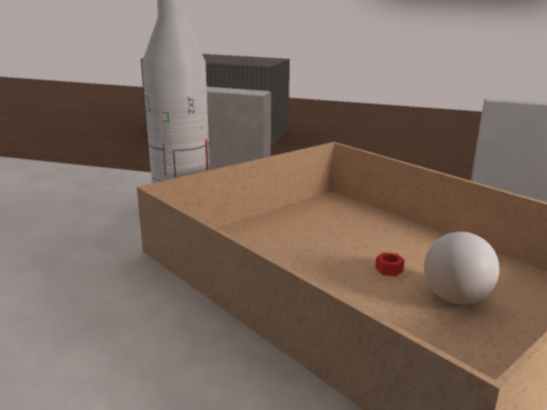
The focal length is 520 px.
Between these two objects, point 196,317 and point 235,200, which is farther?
point 235,200

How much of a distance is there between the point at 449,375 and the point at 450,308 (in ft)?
0.609

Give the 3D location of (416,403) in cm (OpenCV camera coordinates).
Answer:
(8.8, 12.3, 31.4)

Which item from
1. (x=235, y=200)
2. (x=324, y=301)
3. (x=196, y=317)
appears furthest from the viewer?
(x=235, y=200)

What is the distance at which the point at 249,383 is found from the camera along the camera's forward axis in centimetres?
38.1

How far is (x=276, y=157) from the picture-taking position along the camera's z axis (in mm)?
657

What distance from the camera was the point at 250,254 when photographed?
41.4cm

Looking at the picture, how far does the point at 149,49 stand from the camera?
623mm

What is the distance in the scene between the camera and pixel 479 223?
0.576 meters

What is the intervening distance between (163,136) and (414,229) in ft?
1.082

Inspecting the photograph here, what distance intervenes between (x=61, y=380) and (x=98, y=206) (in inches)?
13.56

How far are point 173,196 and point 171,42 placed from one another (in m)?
0.185

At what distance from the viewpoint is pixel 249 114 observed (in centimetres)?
270.8

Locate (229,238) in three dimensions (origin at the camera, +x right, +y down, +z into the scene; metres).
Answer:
(-0.036, 0.028, 0.432)

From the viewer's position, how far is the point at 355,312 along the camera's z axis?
33.6 centimetres

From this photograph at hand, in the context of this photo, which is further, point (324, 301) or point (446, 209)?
point (446, 209)

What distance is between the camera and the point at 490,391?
0.886 ft
